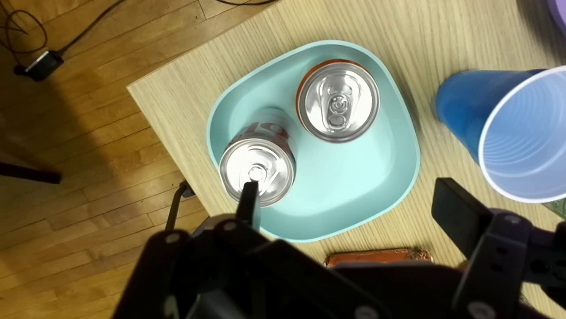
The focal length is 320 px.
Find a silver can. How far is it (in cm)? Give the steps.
Pixel: (338, 92)
Endpoints: (323, 139), (351, 61)
Span in the image = √((351 - 323)² + (139 - 61)²) = 83 px
Real span ≈ 5.4 cm
Distance = focal length · real span / span in the image = 320 · 5.4 / 83 = 20.8 cm
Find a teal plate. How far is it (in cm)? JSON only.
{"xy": [356, 174], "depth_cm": 34.8}
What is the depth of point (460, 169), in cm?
34.2
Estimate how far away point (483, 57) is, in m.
0.302
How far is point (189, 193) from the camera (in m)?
1.133
